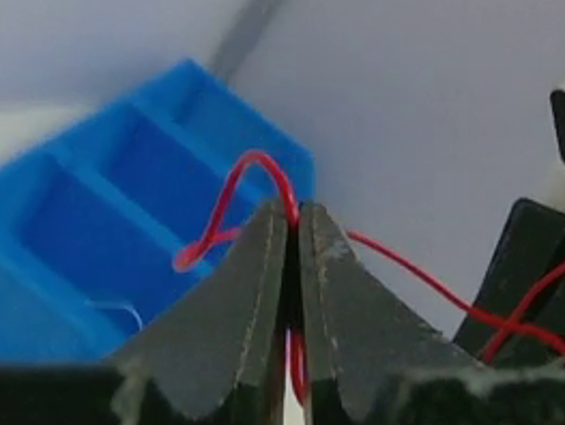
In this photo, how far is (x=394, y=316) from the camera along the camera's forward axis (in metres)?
0.092

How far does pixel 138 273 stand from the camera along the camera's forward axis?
31.55 inches

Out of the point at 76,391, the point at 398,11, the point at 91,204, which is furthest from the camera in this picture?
the point at 398,11

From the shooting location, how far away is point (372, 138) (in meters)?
1.045

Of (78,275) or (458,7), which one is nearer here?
(78,275)

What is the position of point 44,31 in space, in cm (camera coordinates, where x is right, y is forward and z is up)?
(-25.8, 90.2, 19.7)

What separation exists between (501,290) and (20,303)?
0.466 meters

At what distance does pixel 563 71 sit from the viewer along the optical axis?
0.887 meters

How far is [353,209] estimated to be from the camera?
3.545 feet

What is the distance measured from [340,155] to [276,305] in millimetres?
990

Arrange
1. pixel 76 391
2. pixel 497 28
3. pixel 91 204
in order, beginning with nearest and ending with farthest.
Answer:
pixel 76 391 → pixel 91 204 → pixel 497 28

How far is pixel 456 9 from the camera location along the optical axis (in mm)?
949

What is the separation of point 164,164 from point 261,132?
161 mm

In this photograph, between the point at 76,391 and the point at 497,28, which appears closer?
the point at 76,391

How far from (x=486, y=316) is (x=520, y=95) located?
679mm

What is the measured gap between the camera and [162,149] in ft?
3.013

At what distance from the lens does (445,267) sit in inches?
39.91

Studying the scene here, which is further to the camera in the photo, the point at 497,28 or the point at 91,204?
the point at 497,28

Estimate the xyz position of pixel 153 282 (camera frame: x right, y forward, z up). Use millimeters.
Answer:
(-119, 800, -63)

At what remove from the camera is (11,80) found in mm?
936

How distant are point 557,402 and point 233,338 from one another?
55 mm

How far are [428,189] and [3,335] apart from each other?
52.0cm

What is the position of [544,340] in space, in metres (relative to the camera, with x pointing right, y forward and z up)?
(0.088, 0.285, -0.042)
